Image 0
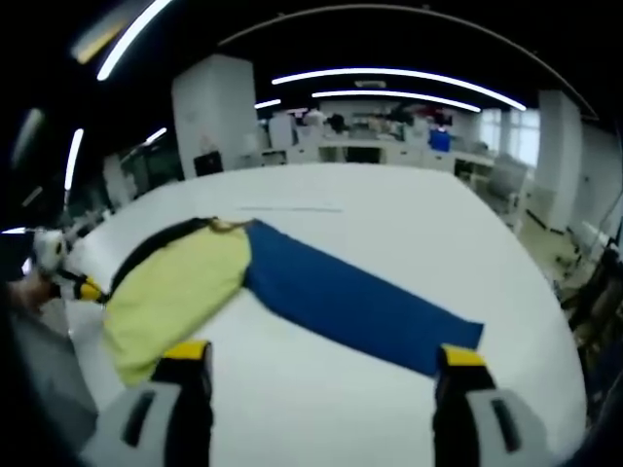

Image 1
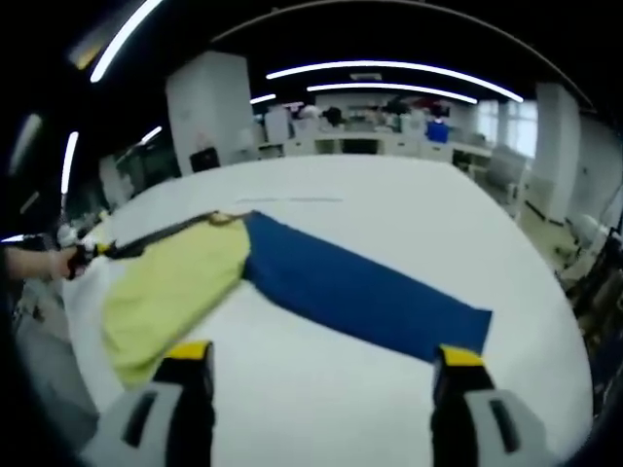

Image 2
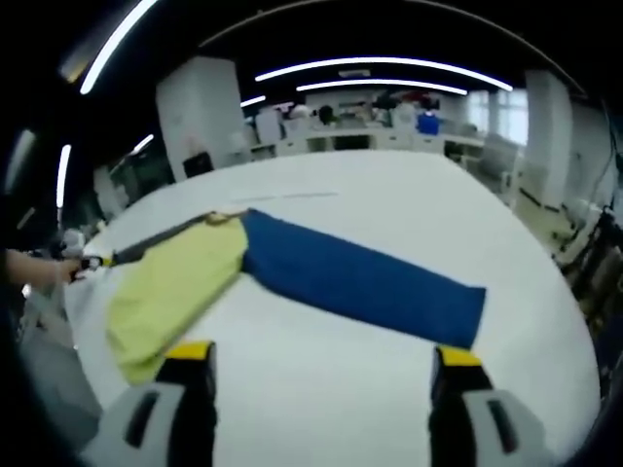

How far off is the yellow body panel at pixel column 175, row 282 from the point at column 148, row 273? 11 cm
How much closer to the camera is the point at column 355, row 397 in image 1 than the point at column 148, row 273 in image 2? 16 cm
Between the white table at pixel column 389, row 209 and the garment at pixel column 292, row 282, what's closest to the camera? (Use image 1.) The garment
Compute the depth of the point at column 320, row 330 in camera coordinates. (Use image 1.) 19 cm
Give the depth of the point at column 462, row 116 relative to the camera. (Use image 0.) 395 cm
